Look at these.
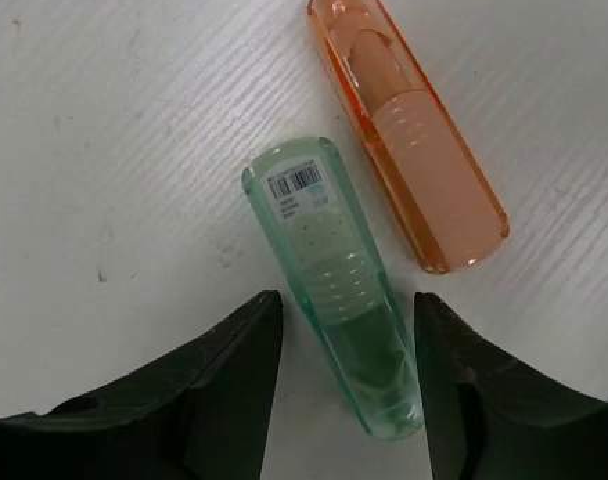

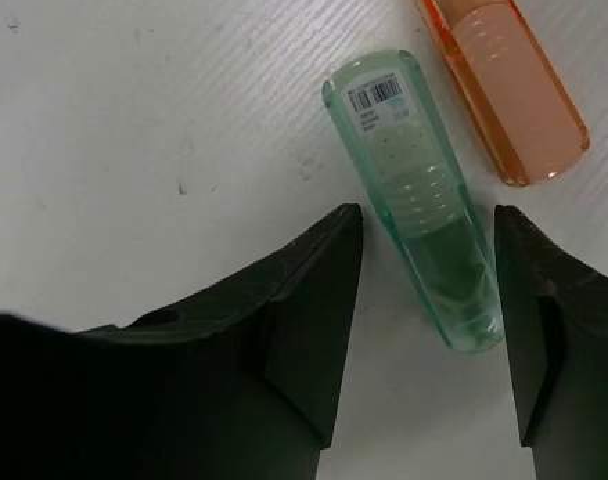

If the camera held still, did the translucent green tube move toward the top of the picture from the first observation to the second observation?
Yes
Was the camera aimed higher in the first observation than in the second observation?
Yes
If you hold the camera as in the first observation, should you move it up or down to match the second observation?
Down
